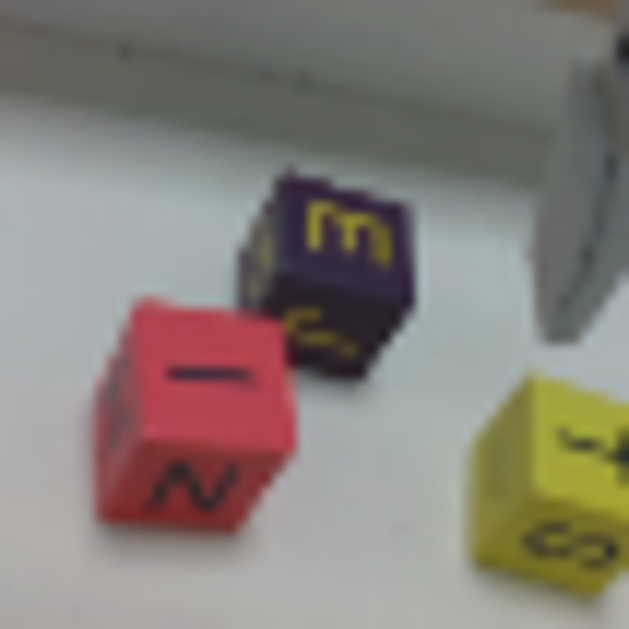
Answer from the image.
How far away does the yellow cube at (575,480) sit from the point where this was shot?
28.6cm
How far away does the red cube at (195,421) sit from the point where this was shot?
25.3cm
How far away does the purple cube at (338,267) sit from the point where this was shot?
29.7cm
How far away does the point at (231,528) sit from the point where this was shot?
28.3cm
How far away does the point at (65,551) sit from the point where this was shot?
26.8cm
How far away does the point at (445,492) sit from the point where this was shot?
31.4cm
